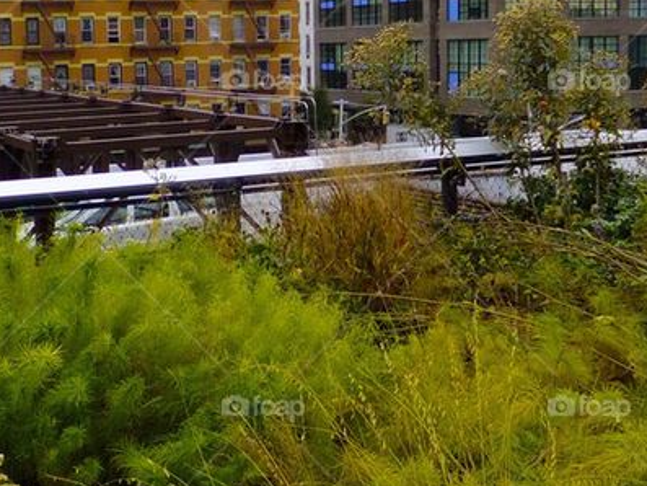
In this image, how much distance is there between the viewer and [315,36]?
222 feet

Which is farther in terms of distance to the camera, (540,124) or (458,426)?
(540,124)

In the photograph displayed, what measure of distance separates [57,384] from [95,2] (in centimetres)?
6632

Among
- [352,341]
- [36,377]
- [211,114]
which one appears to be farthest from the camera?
[211,114]

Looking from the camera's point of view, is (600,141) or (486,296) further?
(600,141)

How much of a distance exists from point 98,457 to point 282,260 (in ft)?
6.77

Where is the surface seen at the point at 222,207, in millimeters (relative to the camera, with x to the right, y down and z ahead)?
(-539, -188, 5602)

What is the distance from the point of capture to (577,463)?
3.02 meters

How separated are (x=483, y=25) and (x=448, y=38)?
121 inches

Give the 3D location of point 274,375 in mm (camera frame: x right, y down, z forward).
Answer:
(-155, 407, 3300)

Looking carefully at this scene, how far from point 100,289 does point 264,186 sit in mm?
2383

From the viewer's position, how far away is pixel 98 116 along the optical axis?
14.4 metres

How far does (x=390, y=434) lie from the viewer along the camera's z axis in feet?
10.5

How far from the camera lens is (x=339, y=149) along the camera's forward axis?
246 inches

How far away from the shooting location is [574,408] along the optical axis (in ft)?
11.0

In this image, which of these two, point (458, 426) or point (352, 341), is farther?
point (352, 341)

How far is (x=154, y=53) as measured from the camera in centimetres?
6806

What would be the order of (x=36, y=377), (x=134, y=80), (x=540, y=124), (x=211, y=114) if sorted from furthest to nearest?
(x=134, y=80) > (x=211, y=114) > (x=540, y=124) > (x=36, y=377)

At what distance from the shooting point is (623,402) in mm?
3451

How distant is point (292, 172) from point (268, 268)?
0.83 m

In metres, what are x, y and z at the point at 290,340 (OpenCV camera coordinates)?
(-0.11, 0.32, 3.61)

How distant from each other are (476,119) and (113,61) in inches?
2481

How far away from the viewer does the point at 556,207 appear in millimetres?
5788
